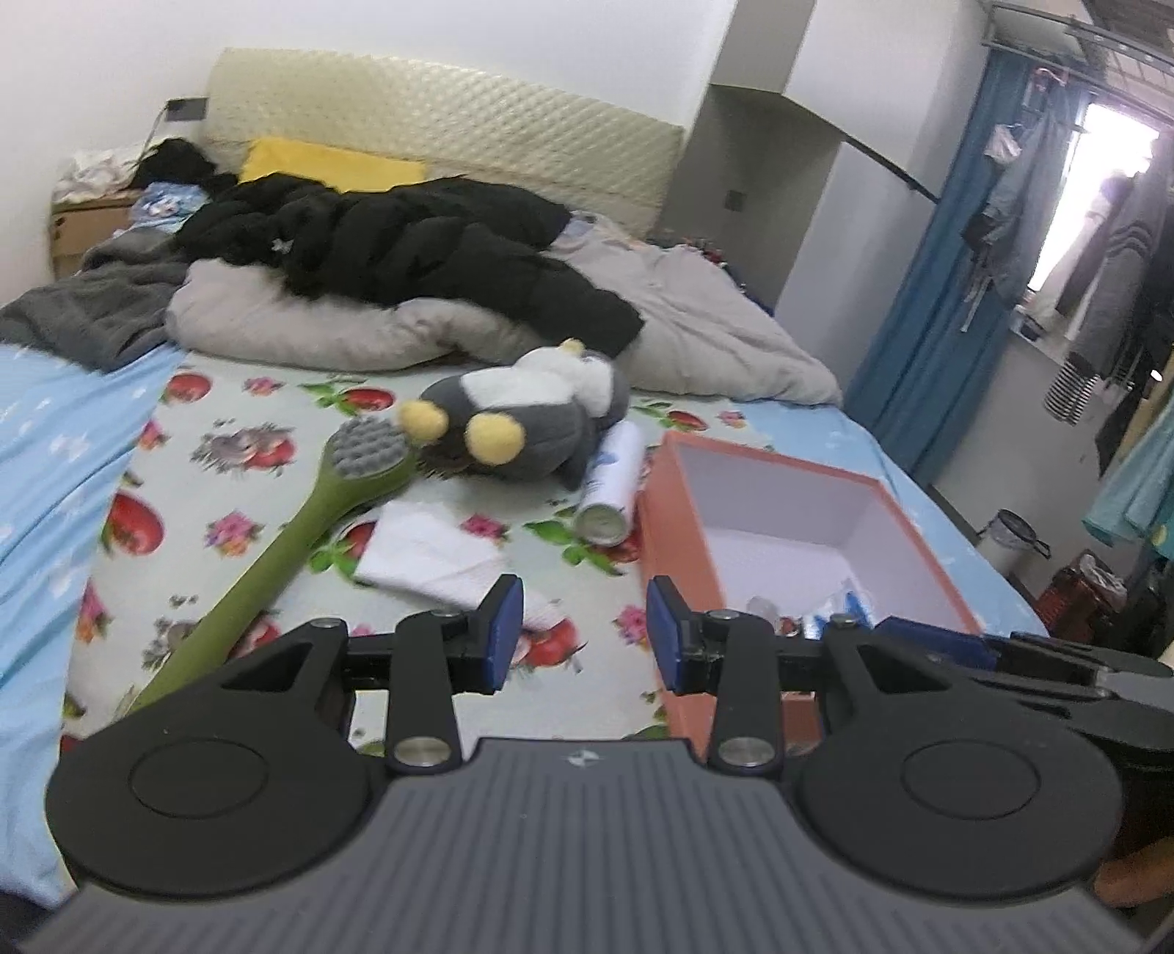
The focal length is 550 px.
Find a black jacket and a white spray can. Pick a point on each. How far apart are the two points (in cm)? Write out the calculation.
Black jacket: pixel (412, 243), depth: about 76.8 cm
White spray can: pixel (610, 489), depth: about 58.4 cm
Gap across the image: about 46.8 cm
Depth gap = 76.8 - 58.4 = 18.4 cm
Straight-line distance = sqrt(gap across the image^2 + depth gap^2) = sqrt(46.8^2 + 18.4^2) = 50.3 cm
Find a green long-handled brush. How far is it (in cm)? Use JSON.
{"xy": [316, 514], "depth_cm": 46.2}
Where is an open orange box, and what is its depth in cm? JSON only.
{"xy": [800, 514], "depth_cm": 66.0}
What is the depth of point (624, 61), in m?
1.73
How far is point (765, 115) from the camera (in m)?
1.92
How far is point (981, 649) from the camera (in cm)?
16.9
